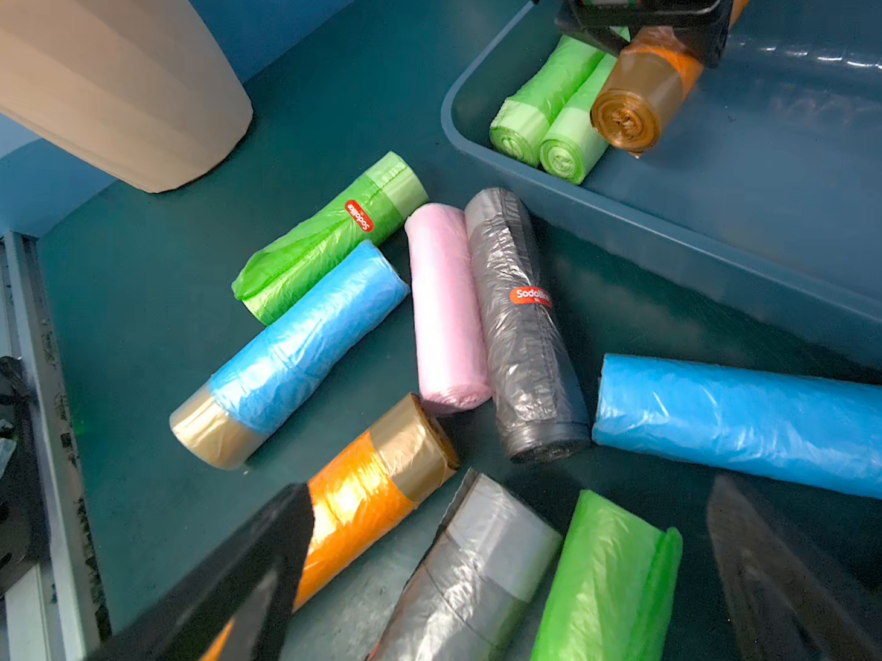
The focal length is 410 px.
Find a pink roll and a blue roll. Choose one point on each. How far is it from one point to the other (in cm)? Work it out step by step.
Pink roll: at (447, 323), depth ≈ 24.2 cm
Blue roll: at (246, 401), depth ≈ 24.4 cm
Offset in the image plane ≈ 12.9 cm
Depth offset = 24.4 - 24.2 = 0.2 cm
Distance = √(offset in the image plane² + depth offset²) = √(12.9² + 0.2²) = 12.9 cm
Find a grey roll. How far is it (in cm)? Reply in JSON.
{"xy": [544, 424], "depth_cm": 19.3}
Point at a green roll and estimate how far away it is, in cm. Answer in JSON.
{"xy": [612, 592], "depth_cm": 15.8}
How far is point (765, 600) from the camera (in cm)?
8.0
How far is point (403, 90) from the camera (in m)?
0.446
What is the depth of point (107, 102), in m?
0.359
